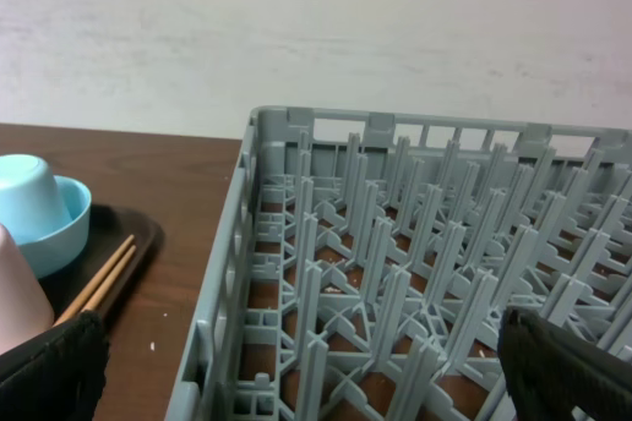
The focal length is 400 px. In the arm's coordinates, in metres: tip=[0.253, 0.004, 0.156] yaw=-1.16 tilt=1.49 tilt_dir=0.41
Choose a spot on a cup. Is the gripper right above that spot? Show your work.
Cup: at (16, 198)
Going straight down, the gripper lands: below the image
Error right in the image ≈ -0.207 m
Error up in the image ≈ 0.189 m
Image right, in the arm's axes = (cos(yaw), sin(yaw)) = (cos(-1.16), sin(-1.16)) = (0.399, -0.917)
Image up, in the arm's axes = (-sin(yaw), cos(yaw)) = (0.917, 0.399)
Move = error right × image right + error up × image up = -0.207 × (0.399, -0.917) + 0.189 × (0.917, 0.399) = (0.091, 0.265) m
Target = tip + move = (0.253, 0.004) + (0.091, 0.265) = (0.344, 0.269) m
Length of the move = √(0.091² + 0.265²) = 0.280 m
Lined up (within 0.02 m)? 0.280 ≥ 0.02, so no
